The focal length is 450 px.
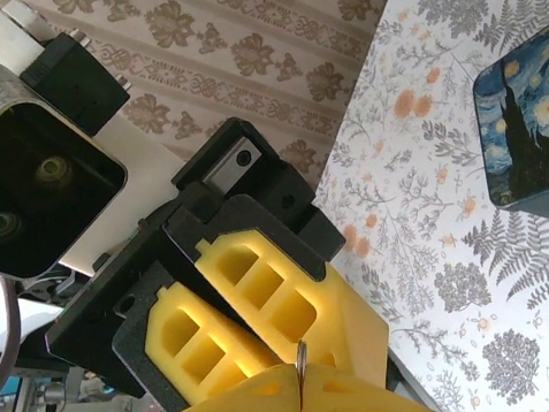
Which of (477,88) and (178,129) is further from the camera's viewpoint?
(178,129)

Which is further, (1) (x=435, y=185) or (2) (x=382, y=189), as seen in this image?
(2) (x=382, y=189)

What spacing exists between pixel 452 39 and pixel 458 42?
0.013m

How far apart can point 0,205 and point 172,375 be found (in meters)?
0.061

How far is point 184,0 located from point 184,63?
0.295 ft

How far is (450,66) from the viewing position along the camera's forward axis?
1.739 feet

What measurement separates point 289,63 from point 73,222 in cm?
67.9

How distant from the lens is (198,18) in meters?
0.689

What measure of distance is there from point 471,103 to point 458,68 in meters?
0.055

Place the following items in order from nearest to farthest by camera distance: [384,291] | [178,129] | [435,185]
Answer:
[435,185] < [384,291] < [178,129]

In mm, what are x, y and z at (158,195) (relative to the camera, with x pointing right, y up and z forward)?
(-42, 4, 164)

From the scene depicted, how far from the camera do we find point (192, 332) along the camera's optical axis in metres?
0.133

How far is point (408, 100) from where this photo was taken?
59.1 cm

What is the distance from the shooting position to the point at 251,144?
171 mm

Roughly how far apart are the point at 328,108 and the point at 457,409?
0.539 m

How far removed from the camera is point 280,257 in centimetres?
12.2

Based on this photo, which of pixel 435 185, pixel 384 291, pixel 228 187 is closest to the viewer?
pixel 228 187

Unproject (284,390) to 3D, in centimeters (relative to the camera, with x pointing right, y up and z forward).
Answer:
(0.2, -3.2, 7.8)

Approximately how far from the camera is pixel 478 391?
40.9cm

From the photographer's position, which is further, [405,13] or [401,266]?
[405,13]

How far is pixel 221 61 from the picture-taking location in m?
0.721

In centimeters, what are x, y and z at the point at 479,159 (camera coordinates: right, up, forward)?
(21.5, 4.9, 46.2)

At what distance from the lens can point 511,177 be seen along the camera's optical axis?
1.106 feet
